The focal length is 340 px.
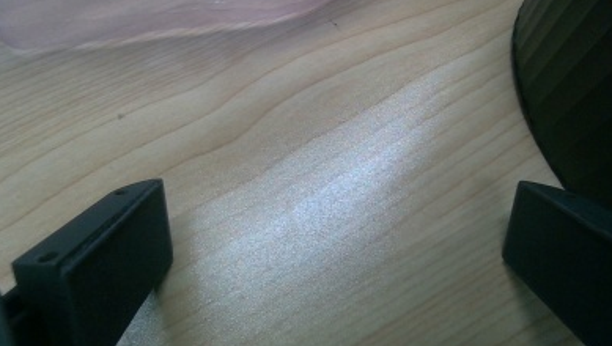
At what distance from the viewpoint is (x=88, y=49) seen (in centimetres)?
13.3

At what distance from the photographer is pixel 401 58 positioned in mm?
131

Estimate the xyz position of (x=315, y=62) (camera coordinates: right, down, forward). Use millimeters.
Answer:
(4, -42, 130)

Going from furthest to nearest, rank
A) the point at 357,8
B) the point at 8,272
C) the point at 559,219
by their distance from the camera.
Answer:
the point at 357,8 > the point at 8,272 > the point at 559,219

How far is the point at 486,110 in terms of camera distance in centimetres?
12.0

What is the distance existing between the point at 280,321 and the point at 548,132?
4.01 inches

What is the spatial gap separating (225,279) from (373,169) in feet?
0.184

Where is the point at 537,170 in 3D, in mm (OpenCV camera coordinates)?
(75, -1, 110)

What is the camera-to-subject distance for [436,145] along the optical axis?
0.374ft

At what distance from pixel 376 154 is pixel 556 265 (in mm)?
57

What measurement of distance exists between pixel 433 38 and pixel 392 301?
4.03 inches

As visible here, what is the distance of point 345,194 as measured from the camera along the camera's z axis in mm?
106

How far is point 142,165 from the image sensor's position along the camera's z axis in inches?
4.35

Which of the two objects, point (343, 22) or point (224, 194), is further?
point (343, 22)

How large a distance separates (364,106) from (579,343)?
9.1 cm

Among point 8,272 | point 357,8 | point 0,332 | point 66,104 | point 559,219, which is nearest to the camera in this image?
point 0,332

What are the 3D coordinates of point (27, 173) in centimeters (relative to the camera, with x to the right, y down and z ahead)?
(-9.0, 0.0, 10.9)

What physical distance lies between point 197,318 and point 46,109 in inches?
3.67

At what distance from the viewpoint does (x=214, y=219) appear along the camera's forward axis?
0.103 metres

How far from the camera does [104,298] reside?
6.2 cm

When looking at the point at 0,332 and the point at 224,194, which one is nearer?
the point at 0,332

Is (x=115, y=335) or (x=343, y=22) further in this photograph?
(x=343, y=22)

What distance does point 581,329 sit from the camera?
0.067 metres
